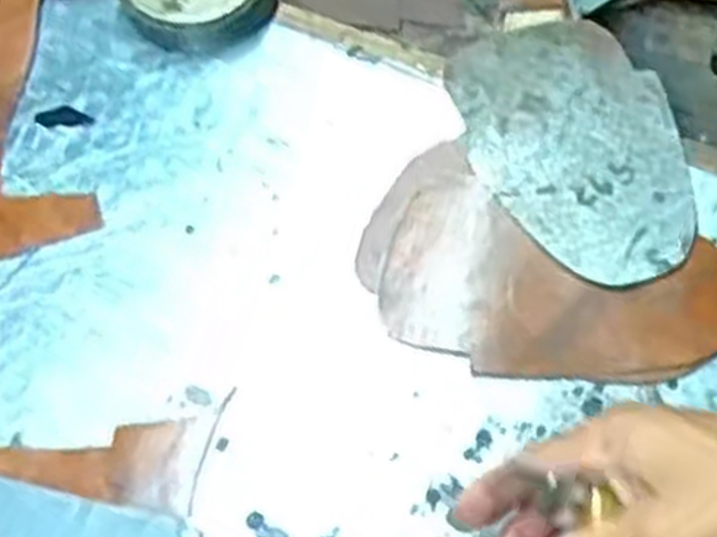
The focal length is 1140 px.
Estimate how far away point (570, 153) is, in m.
0.544
